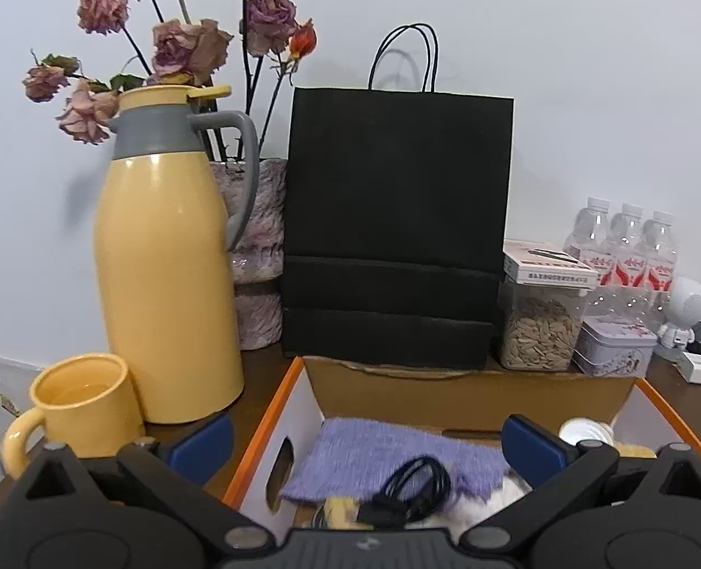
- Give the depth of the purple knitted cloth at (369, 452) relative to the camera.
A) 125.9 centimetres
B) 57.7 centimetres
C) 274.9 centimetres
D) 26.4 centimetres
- D
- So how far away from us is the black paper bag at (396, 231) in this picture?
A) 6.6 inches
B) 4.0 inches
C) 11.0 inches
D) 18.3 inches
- D
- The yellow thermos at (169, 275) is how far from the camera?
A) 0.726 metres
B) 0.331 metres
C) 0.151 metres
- B
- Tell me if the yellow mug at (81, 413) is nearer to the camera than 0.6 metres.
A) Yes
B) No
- A
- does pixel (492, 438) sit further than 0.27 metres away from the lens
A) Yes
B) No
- A
